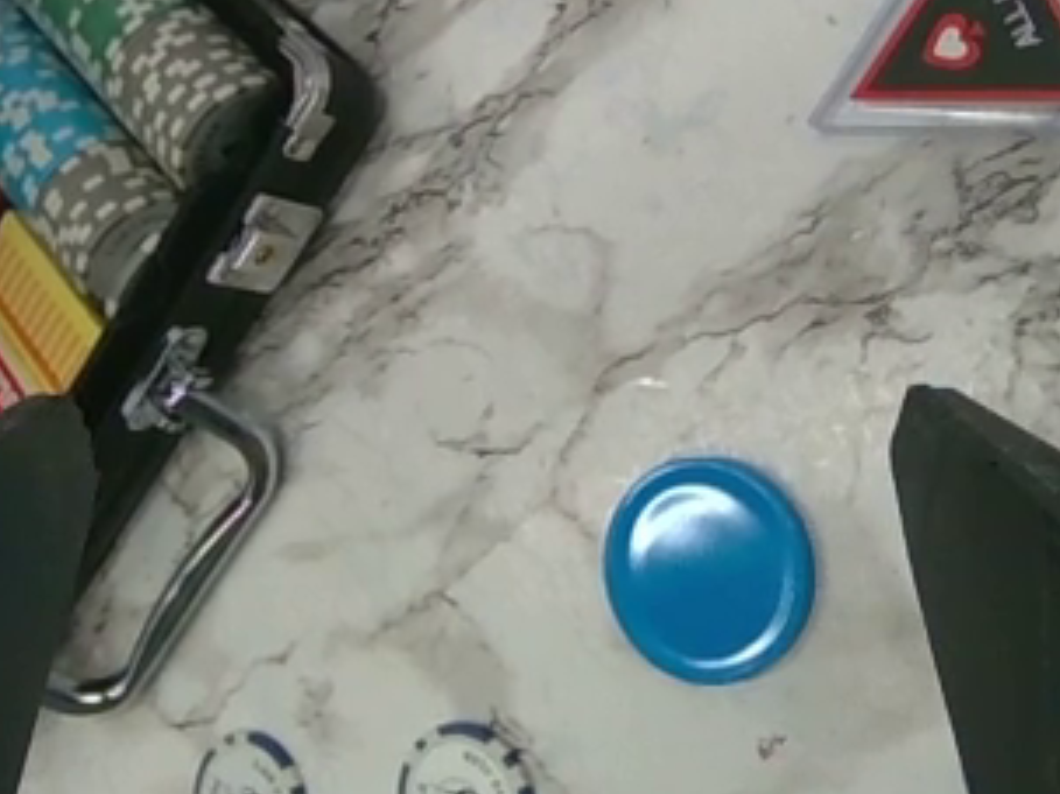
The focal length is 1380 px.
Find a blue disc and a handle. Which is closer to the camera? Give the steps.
Blue disc: pixel (711, 554), depth ≈ 30.8 cm
Handle: pixel (180, 403), depth ≈ 36.5 cm
Compare the depths: 30.8 < 36.5
Answer: blue disc
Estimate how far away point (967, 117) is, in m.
0.278
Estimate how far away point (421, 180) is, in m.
0.368
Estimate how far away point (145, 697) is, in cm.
40.2
